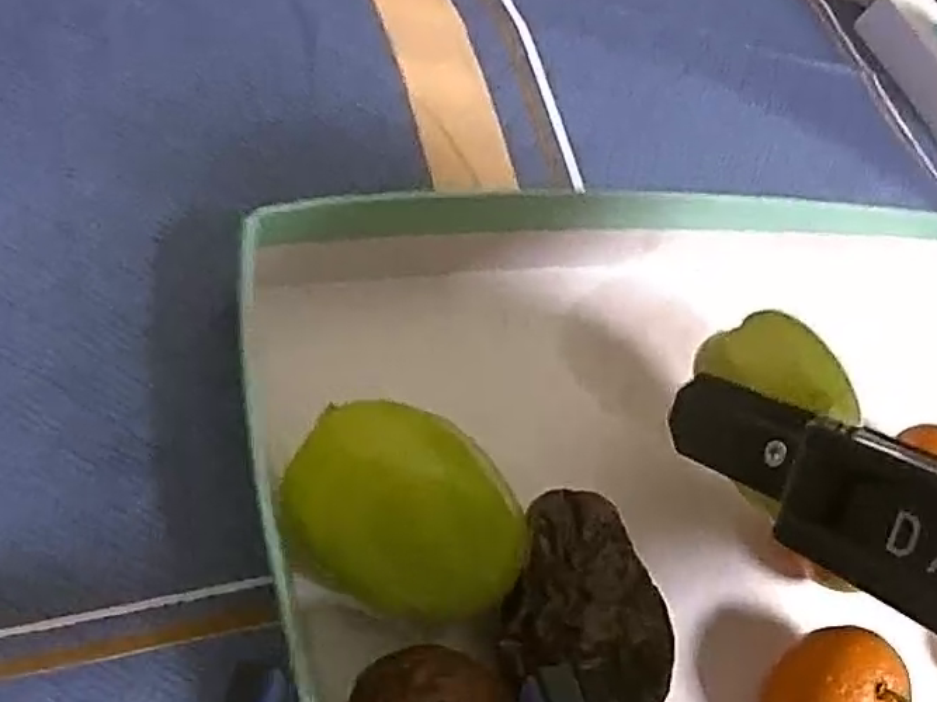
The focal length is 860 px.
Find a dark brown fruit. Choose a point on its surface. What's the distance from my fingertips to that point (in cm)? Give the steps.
Where the fingertips would meet: at (390, 682), depth ≈ 13.1 cm
Dark brown fruit: at (586, 608), depth ≈ 16.3 cm
Forward = object depth − fingertip depth = 16.3 − 13.1 = 3.2 cm
Right of the fingertips ≈ 3.8 cm
Down from the fingertips ≈ -0.5 cm
Total distance = √(forward² + right² + down²) = √(3.2² + 3.8² + (-0.5)²) = 5.0 cm
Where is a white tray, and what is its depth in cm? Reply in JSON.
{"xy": [547, 323], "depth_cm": 21.6}
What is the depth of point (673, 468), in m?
0.21
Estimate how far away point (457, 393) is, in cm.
20.2
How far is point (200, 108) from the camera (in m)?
0.21
